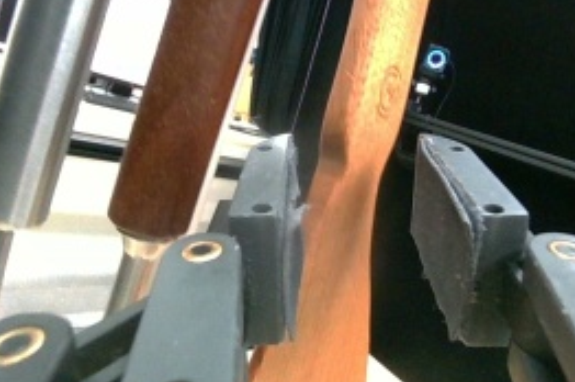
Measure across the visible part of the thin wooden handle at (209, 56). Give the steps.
True size ≈ 1.6 cm
Edge pixels: (160, 40), (239, 66)
Size in the image = √((239 − 160)² + (66 − 40)²) = 83 px
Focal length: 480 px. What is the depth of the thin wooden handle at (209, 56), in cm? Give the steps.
Depth = focal length × true size ÷ size in the image = 480 × 1.6 ÷ 83 = 9.3 cm
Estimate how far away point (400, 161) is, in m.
1.49
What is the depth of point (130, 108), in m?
1.57
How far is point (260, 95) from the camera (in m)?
2.10
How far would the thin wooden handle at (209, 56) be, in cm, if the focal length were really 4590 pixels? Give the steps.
Depth = focal length × true size ÷ size in the image = 4590 × 1.6 ÷ 83 = 88.5 cm
